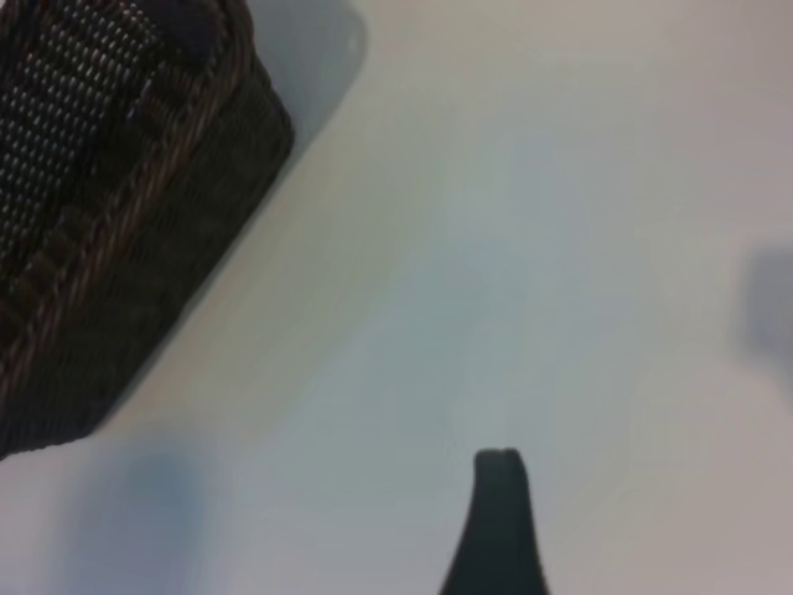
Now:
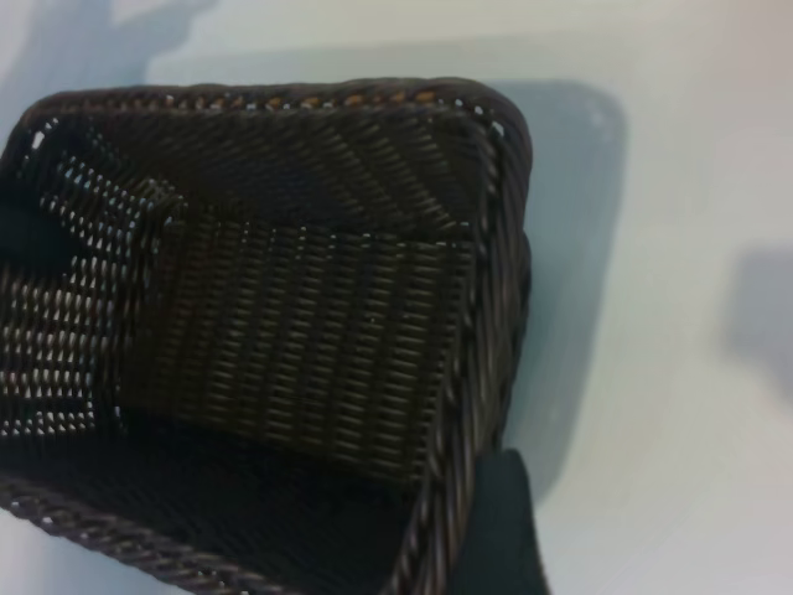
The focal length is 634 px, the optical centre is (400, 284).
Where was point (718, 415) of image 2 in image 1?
[741, 409]
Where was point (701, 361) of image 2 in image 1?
[727, 354]
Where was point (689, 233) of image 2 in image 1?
[718, 225]
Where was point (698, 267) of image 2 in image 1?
[726, 259]
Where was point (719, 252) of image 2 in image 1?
[748, 245]
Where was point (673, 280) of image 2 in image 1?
[700, 272]
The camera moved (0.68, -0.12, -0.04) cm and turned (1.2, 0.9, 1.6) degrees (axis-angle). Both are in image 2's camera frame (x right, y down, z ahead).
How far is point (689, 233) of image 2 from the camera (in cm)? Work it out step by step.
Same point in image 1: (718, 225)
Lens distortion: small
Corrected for the turn = (718, 225) rotated by (-1.2, -0.9, -1.6) degrees = (703, 230)
Disparity in x = 703 - 689 = 14 px
Pixels from centre = 703 - 400 = 303 px
Depth = (focal length * move right - pixels from centre * move ahead) / disparity = (634 * 0.68 - 303 * (-0.04)) / 14 = (431.12 - (-12.12)) / 14 = 443.24 / 14 = 31.7 cm
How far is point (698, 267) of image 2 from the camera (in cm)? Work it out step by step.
Same point in image 1: (726, 259)
Lens distortion: small
Corrected for the turn = (726, 259) rotated by (-1.2, -0.9, -1.6) degrees = (713, 264)
Disparity in x = 713 - 698 = 15 px
Pixels from centre = 713 - 400 = 313 px
Depth = (focal length * move right - pixels from centre * move ahead) / disparity = (634 * 0.68 - 313 * (-0.04)) / 15 = (431.12 - (-12.52)) / 15 = 443.64 / 15 = 29.6 cm
